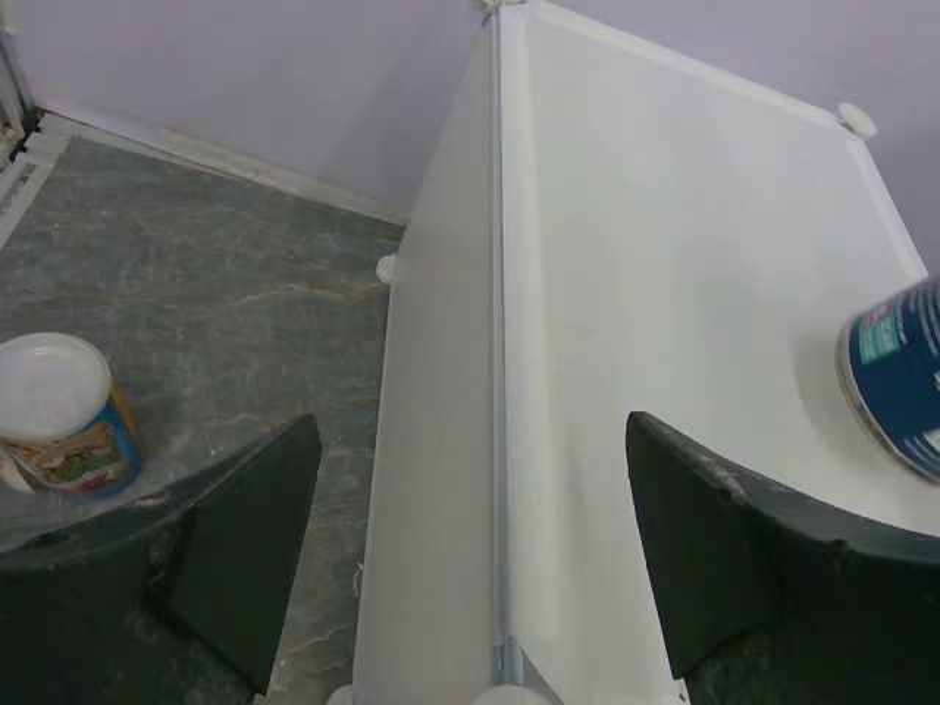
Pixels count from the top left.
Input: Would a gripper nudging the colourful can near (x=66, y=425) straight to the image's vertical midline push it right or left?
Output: Right.
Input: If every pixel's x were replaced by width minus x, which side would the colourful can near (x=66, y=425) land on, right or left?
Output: Right.
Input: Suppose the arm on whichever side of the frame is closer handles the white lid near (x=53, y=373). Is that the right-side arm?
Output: No.
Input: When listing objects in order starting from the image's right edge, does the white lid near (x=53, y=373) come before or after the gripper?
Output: After.
